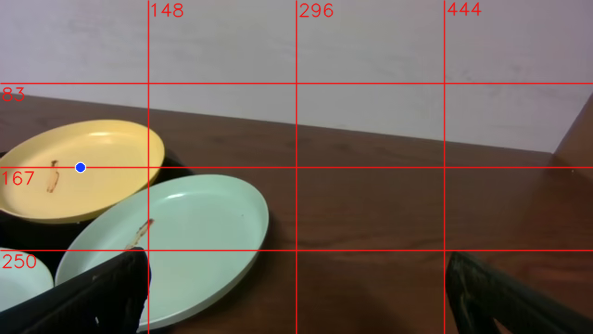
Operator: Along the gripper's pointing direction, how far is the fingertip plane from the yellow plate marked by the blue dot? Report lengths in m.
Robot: 0.27 metres forward.
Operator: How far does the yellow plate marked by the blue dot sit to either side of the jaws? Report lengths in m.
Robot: It comes to 0.28 metres to the left.
